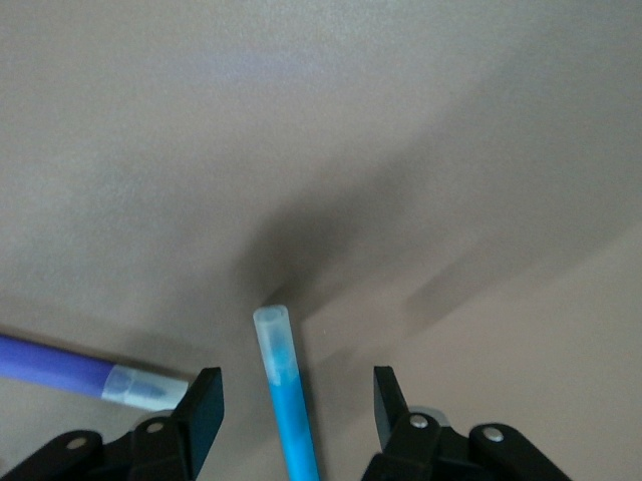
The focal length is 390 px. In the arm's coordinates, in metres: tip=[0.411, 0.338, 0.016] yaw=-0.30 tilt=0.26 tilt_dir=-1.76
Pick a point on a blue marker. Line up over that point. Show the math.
Blue marker: pixel (271, 320)
Where the gripper would land: (298, 353)
Error right in the image ≈ -0.011 m
Error up in the image ≈ 0.019 m
Image right, in the arm's axes = (cos(yaw), sin(yaw)) = (cos(-0.30), sin(-0.30)) = (0.955, -0.296)
Image up, in the arm's axes = (-sin(yaw), cos(yaw)) = (0.296, 0.955)
Move = error right × image right + error up × image up = -0.011 × (0.955, -0.296) + 0.019 × (0.296, 0.955) = (-0.005, 0.021) m
Target = tip + move = (0.411, 0.338) + (-0.005, 0.021) = (0.406, 0.359) m
Length of the move = √((-0.005)² + 0.021²) = 0.022 m
Lined up before moving (within 0.02 m)? 0.022 ≥ 0.02, so no
